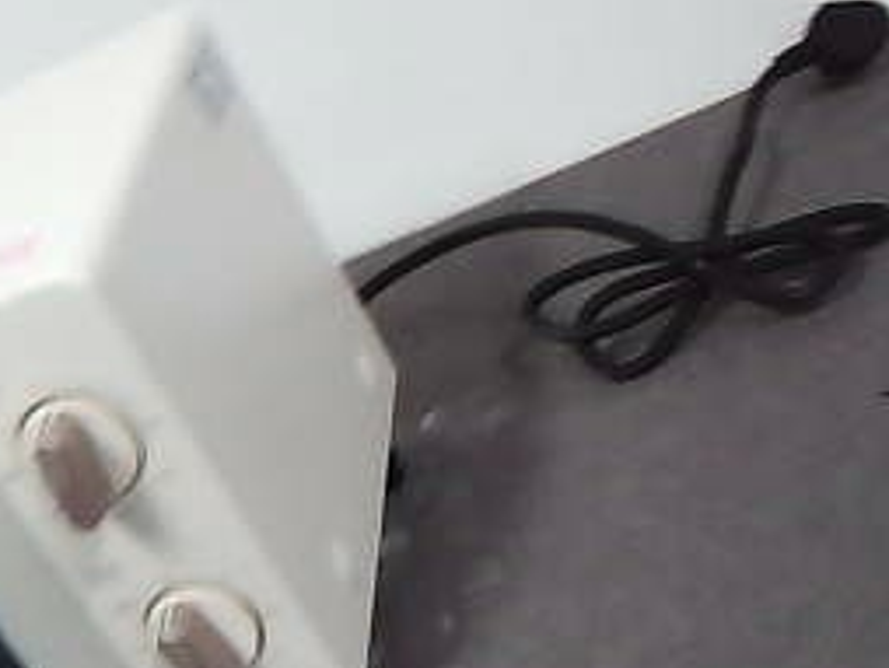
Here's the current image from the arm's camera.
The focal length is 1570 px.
How wide is the knob at (x=89, y=452) from the gripper's point of view? Round it. 4 cm.
Depth estimate for the knob at (x=89, y=452), please. Round it. 44 cm.
